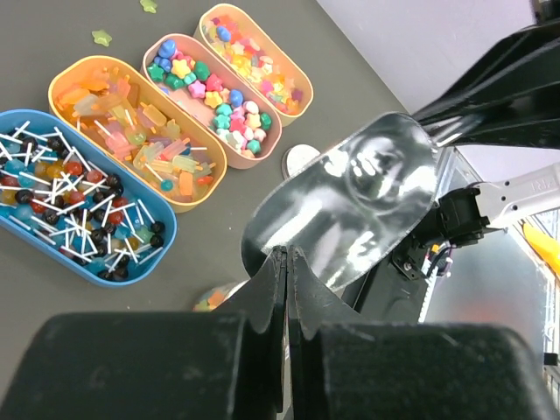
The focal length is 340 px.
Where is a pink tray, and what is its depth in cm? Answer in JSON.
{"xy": [195, 107], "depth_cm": 45.3}
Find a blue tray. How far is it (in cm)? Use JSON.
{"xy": [44, 122], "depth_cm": 32.3}
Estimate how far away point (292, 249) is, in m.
0.141
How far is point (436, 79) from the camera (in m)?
0.729
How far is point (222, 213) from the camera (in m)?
0.439
